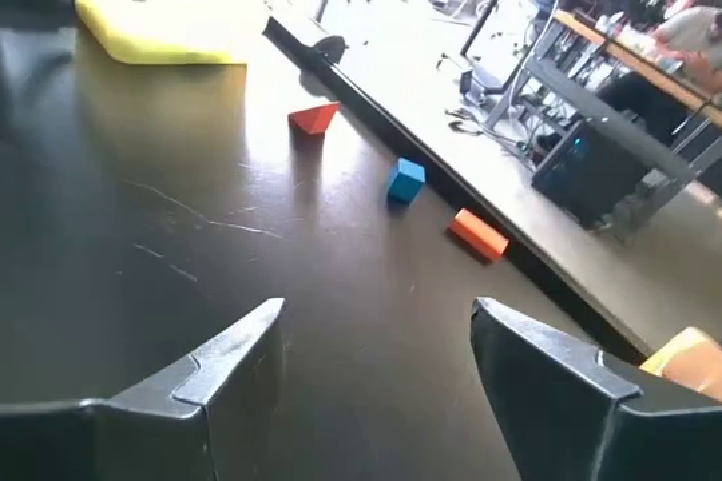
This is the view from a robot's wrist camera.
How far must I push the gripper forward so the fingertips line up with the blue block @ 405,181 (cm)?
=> Roughly 35.2 cm
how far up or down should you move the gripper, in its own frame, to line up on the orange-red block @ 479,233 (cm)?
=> 9.5 cm down
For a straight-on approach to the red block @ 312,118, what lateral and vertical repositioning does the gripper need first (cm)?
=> 4.5 cm left / 1.6 cm up
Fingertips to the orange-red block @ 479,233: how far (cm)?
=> Roughly 37.1 cm
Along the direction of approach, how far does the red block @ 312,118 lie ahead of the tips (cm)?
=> Roughly 39.5 cm
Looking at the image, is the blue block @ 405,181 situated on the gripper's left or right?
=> Right
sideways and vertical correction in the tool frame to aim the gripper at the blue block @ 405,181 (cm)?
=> 5.4 cm right / 4.4 cm down
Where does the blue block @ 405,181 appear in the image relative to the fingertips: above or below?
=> Above
